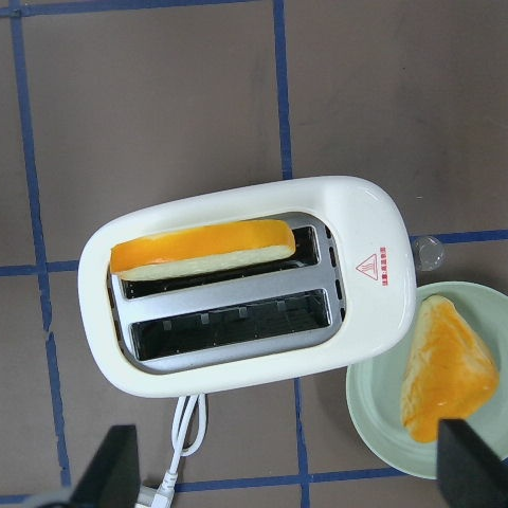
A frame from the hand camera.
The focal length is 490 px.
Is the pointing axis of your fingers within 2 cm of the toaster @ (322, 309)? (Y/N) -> N.
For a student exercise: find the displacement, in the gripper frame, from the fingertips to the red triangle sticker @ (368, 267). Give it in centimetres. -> Right 6.6 cm, then up 3.5 cm, then forward 16.2 cm.
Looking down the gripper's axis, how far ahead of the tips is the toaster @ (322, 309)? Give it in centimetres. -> 17.3 cm.
